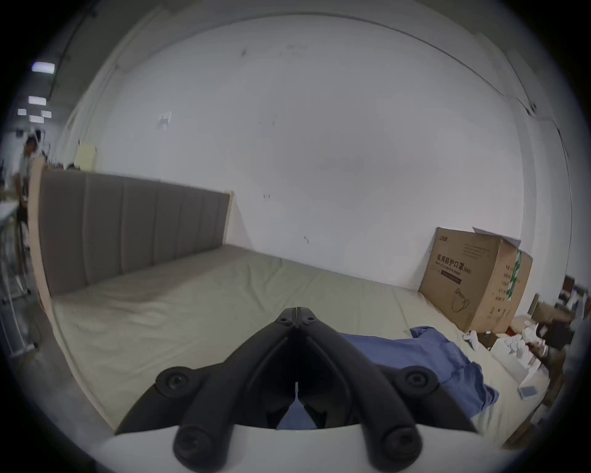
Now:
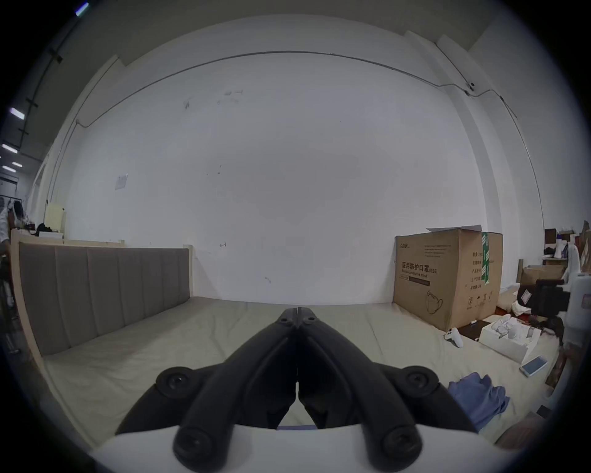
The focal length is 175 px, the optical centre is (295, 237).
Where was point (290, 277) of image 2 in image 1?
[329, 241]
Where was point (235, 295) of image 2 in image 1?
[269, 249]
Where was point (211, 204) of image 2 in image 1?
[260, 154]
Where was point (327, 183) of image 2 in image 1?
[384, 156]
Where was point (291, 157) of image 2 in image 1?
[351, 123]
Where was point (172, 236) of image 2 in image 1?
[213, 181]
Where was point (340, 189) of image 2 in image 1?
[395, 165]
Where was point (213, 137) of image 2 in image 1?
[270, 88]
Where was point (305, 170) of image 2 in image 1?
[363, 139]
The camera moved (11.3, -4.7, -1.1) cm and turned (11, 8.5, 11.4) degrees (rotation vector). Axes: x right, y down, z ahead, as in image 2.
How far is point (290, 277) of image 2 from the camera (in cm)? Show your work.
Same point in image 1: (329, 241)
Lens distortion: small
Without the rotation = (329, 241) rotated by (-11, -8.5, -11.4) degrees = (307, 270)
Disparity in x = 307 − 290 = 17 px
Pixels from centre = 307 − 295 = 12 px
Depth = (focal length × move right − pixels from centre × move ahead) ÷ disparity = (175 × 11.3 − 12 × (-1.1)) ÷ 17 = (1977.5 − (-13.2)) ÷ 17 = 1990.7 ÷ 17 = 117.1 cm
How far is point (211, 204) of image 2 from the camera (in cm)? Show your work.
Same point in image 1: (260, 154)
Lens distortion: too large to triangulate
Estimated depth ≈ 118.5 cm
